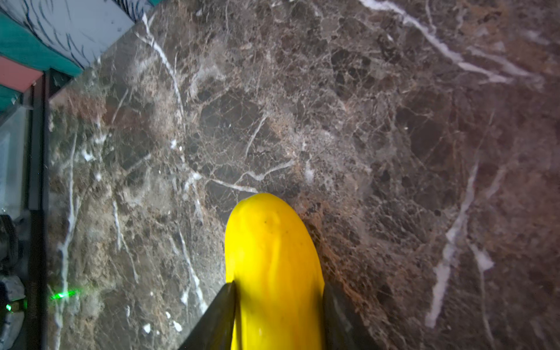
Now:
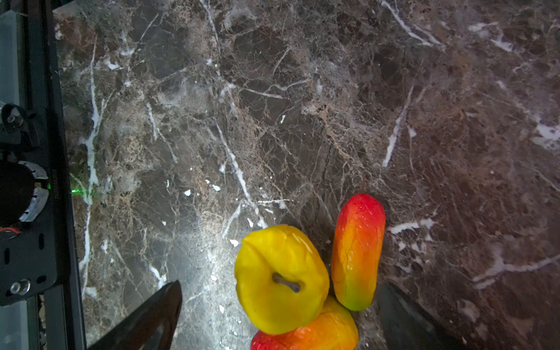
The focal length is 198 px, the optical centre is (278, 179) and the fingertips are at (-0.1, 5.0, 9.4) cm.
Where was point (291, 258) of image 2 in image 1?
out of view
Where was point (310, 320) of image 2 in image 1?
out of view
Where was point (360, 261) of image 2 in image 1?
out of view
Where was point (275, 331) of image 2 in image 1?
out of view
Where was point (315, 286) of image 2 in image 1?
out of view
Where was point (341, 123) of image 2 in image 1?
[345, 236]
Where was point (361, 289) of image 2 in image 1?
out of view
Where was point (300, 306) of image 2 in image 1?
out of view
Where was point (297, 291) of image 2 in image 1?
out of view
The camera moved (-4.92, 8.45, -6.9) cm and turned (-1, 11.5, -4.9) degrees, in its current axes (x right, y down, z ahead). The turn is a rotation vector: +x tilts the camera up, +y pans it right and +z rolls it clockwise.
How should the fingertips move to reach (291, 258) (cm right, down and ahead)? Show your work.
Match in image 1: out of view, so can't triangulate
Depth ~ 12.1 cm
Right of the camera ~ 0.8 cm
Down from the camera ~ 4.5 cm
Offset = (right, down, depth) - fingertips = (0.8, 4.5, 12.1) - (-0.1, 5.0, 9.4) = (0.9, -0.5, 2.7) cm
Would closing now pinch that exact spot? no
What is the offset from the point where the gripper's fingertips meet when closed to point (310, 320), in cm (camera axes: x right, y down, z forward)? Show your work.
Match in image 1: out of view, so can't triangulate
Depth ~ 11.5 cm
Right of the camera ~ 1.9 cm
Down from the camera ~ 7.7 cm
Offset = (right, down, depth) - fingertips = (1.9, 7.7, 11.5) - (-0.1, 5.0, 9.4) = (2.0, 2.7, 2.1) cm
Would closing now pinch that exact spot? no
